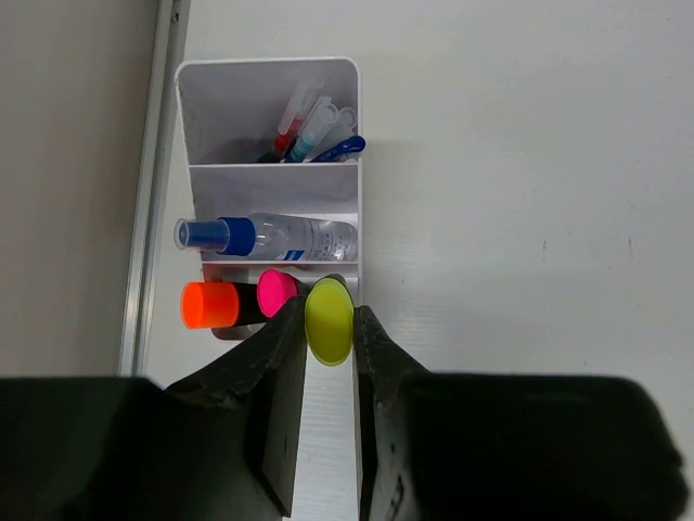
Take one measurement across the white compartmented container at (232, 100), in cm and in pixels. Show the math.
Actual span ≈ 9.5 cm
Edge pixels: (191, 182), (360, 180)
Span in the image = √((360 − 191)² + (182 − 180)²) = 169 px
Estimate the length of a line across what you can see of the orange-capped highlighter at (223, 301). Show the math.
Actual span ≈ 2.6 cm
Edge pixels: (223, 282), (223, 327)
Span in the image = 327 − 282 = 45 px
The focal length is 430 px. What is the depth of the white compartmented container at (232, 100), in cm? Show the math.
Distance from the camera = focal length × actual span / span in the image = 430 × 9.5 / 169 = 24.2 cm
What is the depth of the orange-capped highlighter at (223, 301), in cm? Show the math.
Distance from the camera = focal length × actual span / span in the image = 430 × 2.6 / 45 = 24.8 cm
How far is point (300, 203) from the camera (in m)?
0.30
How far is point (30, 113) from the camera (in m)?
0.29
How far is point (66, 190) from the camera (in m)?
0.32
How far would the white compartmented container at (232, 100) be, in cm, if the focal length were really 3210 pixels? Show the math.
Distance from the camera = focal length × actual span / span in the image = 3210 × 9.5 / 169 = 180.4 cm
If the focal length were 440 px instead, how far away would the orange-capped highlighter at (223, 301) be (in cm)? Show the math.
Distance from the camera = focal length × actual span / span in the image = 440 × 2.6 / 45 = 25.4 cm
